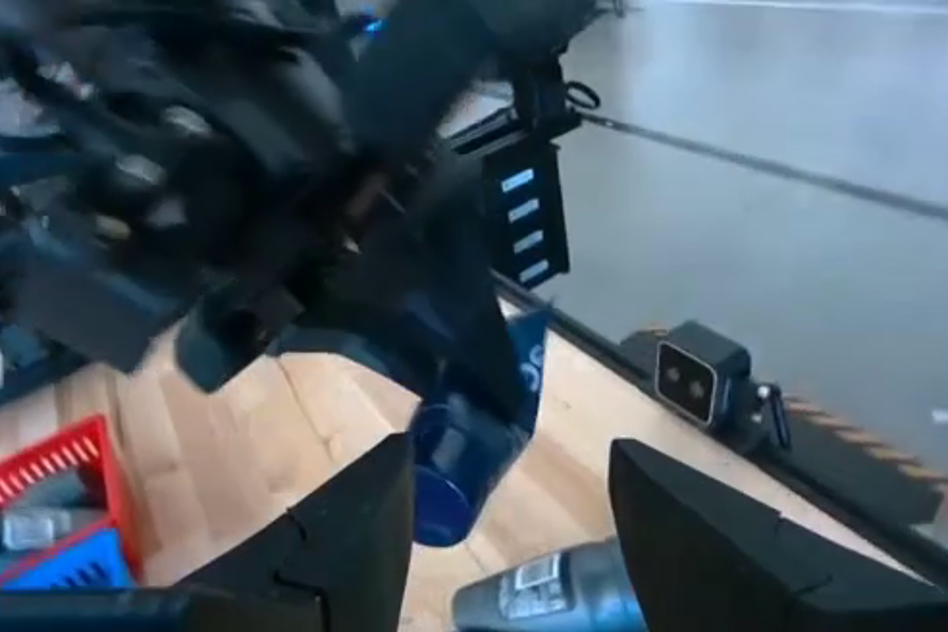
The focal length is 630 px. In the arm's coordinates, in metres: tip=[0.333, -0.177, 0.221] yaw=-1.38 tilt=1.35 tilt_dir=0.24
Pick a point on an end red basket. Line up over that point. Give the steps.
End red basket: pixel (79, 446)
Spot straight below the gripper: below the image
Gap right in the image ≈ -0.307 m
Gap up in the image ≈ 0.239 m
Image right, in the arm's axes = (cos(yaw), sin(yaw)) = (cos(-1.38), sin(-1.38)) = (0.190, -0.982)
Image up, in the arm's axes = (-sin(yaw), cos(yaw)) = (0.982, 0.190)
Move = gap right · image right + gap up · image up = -0.307 · (0.190, -0.982) + 0.239 · (0.982, 0.190) = (0.176, 0.347) m
Goal = tip + move = (0.333, -0.177) + (0.176, 0.347) = (0.509, 0.170) m
Distance to move = √(0.176² + 0.347²) = 0.389 m
Lined up before the move (within 0.02 m)? 0.389 ≥ 0.02, so no
